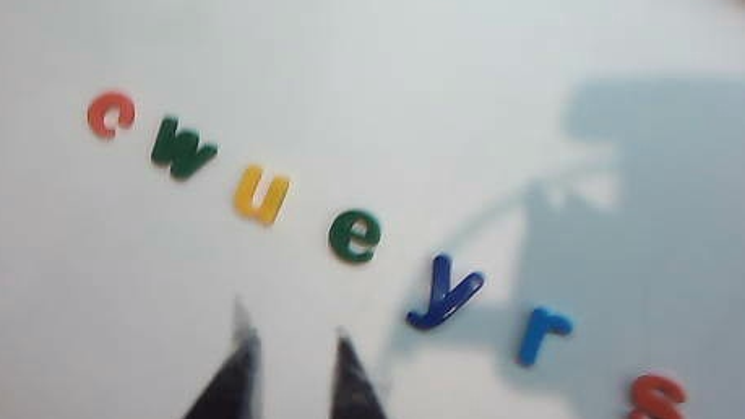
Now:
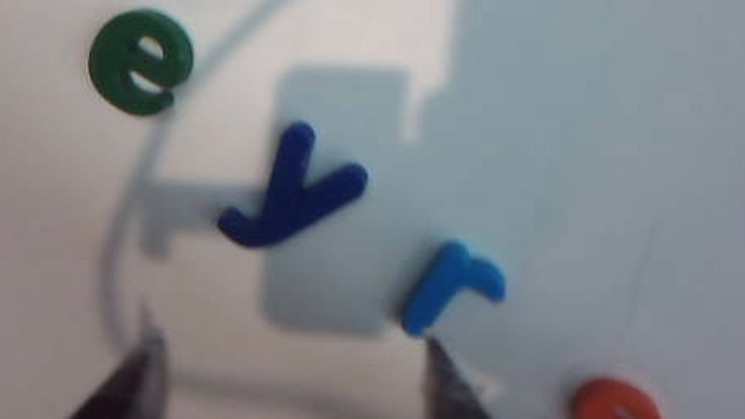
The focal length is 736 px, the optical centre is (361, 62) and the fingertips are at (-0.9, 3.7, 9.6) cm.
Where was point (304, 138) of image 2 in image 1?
[445, 261]
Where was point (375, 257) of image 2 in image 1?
[497, 326]
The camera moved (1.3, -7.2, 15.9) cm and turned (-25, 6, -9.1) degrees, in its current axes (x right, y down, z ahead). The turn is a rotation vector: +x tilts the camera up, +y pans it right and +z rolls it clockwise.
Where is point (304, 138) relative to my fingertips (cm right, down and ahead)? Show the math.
Match in image 1: (445, 261)
Lens distortion: small
With the camera's turn undone = (445, 261) rotated by (25, -6, 9.1) degrees = (359, -61)
Parallax in y = -61 - 138 = -199 px
Pixels from centre = -61 - 62 = -123 px
Depth = (focal length * move down - pixels from centre * move ahead) / parallax = (736 * (-7.2) - (-123) * 15.9) / (-199) = (-5299.2 - (-1955.7)) / (-199) = -3343.5 / (-199) = 16.8 cm
Right of the camera = (x - centre x) * depth / focal length = (304 - 361) * 16.8 / 736 = -1.3 cm
Down from the camera = (y - centre y) * depth / focal length = (138 - 62) * 16.8 / 736 = 1.7 cm
From the fingertips = (right, down, depth) - fingertips = (-1.3, 1.7, 16.8) - (-0.9, 3.7, 9.6) = (-0.4, -2.0, 7.2) cm
Between the fingers? no
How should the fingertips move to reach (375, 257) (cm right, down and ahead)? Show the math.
Match in image 1: (497, 326)
Lens distortion: small
With the camera's turn undone = (497, 326) rotated by (25, -6, 9.1) degrees = (397, 5)
Parallax in y = 5 - 257 = -252 px
Pixels from centre = 5 - 62 = -57 px
Depth = (focal length * move down - pixels from centre * move ahead) / parallax = (736 * (-7.2) - (-57) * 15.9) / (-252) = (-5299.2 - (-906.3)) / (-252) = -4392.9 / (-252) = 17.4 cm
Right of the camera = (x - centre x) * depth / focal length = (375 - 361) * 17.4 / 736 = 0.3 cm
Down from the camera = (y - centre y) * depth / focal length = (257 - 62) * 17.4 / 736 = 4.6 cm
From the fingertips = (right, down, depth) - fingertips = (0.3, 4.6, 17.4) - (-0.9, 3.7, 9.6) = (1.2, 0.9, 7.8) cm
Between the fingers? no
